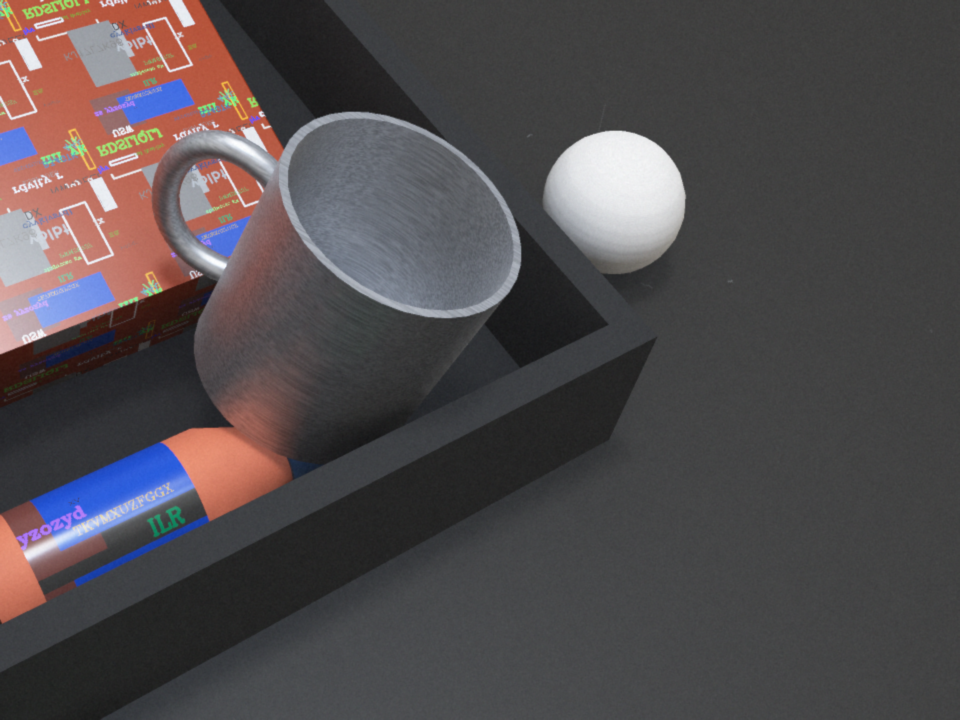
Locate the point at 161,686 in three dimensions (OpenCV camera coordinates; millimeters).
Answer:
(-114, 117, 429)

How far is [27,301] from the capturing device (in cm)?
43.9

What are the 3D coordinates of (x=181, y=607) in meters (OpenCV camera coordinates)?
(-0.097, 0.080, 0.390)

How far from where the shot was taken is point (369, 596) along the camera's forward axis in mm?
463

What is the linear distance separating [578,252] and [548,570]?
0.422 ft

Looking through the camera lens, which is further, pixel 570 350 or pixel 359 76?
pixel 359 76

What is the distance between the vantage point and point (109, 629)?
370 mm

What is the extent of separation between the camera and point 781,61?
70.7cm

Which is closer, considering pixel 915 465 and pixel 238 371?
pixel 238 371

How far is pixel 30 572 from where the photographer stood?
0.397 metres

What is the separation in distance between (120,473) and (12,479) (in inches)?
2.66

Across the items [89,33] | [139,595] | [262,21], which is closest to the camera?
[139,595]

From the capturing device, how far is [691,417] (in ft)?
1.773

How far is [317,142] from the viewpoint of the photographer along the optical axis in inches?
16.49

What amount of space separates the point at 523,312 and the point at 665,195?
0.285ft

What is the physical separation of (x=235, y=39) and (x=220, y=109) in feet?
0.515

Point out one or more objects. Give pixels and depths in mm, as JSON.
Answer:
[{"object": "mug", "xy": [312, 322], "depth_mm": 390}]

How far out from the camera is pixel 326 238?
0.474 m
